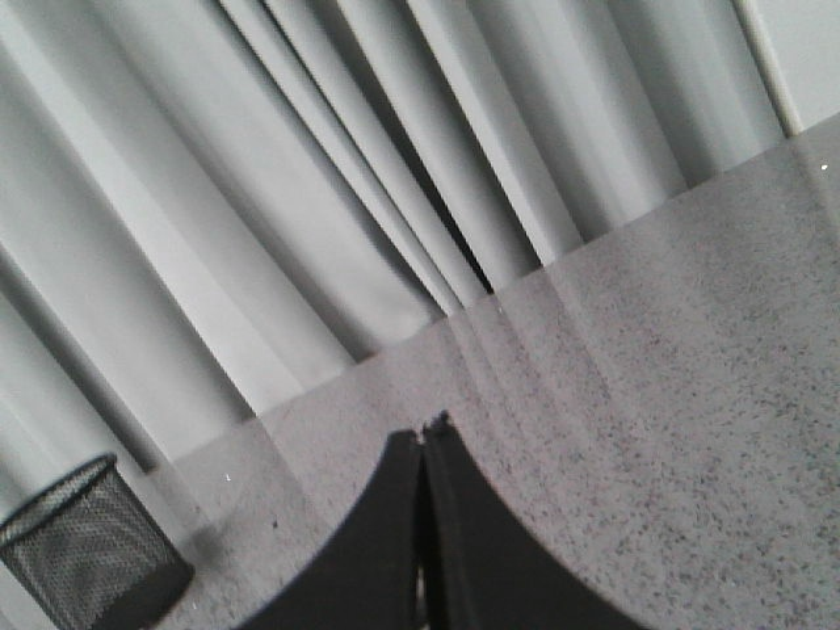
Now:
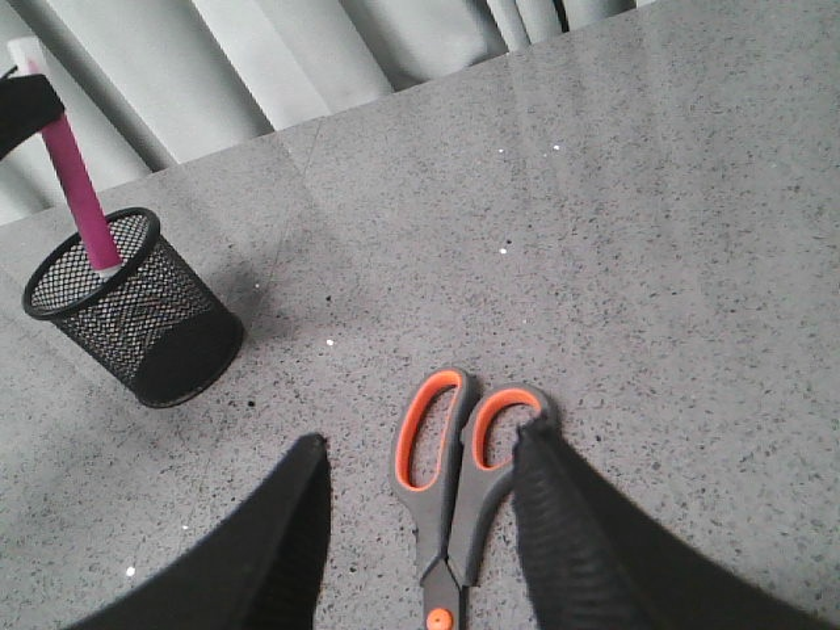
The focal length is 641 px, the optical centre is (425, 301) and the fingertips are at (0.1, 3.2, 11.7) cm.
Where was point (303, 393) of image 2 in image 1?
[237, 610]
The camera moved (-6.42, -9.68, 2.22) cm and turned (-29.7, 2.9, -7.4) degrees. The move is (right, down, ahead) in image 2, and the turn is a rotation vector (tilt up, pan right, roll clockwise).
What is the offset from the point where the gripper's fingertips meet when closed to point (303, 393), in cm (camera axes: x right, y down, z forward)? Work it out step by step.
Same point in image 1: (237, 610)
Lens distortion: small
Corrected for the turn = (237, 610) rotated by (29.7, -2.9, 7.4) degrees = (205, 233)
Shift in y = 233 - 393 = -160 px
Pixels from centre = 233 - 301 = -68 px
Depth = (focal length × move down - pixels from centre × move ahead) / shift = (641 × (-9.68) - (-68) × 2.22) / (-160) = (-6204.88 - (-150.96)) / (-160) = -6053.92 / (-160) = 37.8 cm
Right of the camera = (x - centre x) × depth / focal length = (303 - 425) × 37.8 / 641 = -7.2 cm
Down from the camera = (y - centre y) × depth / focal length = (393 - 301) × 37.8 / 641 = 5.4 cm
Offset = (right, down, depth) - fingertips = (-7.2, 5.4, 37.8) - (0.1, 3.2, 11.7) = (-7.3, 2.2, 26.1) cm
Between the fingers? no
